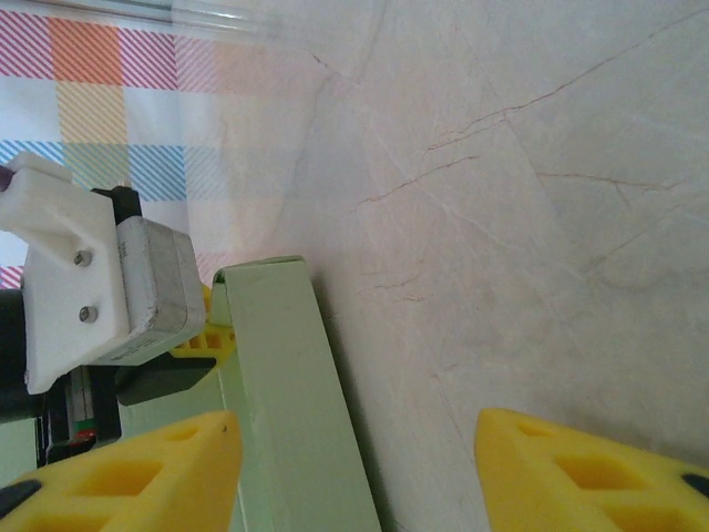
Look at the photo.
What's the approach-axis offset to the paper box at column 283, row 378 from the fingertips?
a. 7.5 cm b. 14.2 cm
Answer:
a. 7.5 cm
To grab the paper box at column 283, row 378, do I steer left or right?
a. right b. left
Answer:
b. left
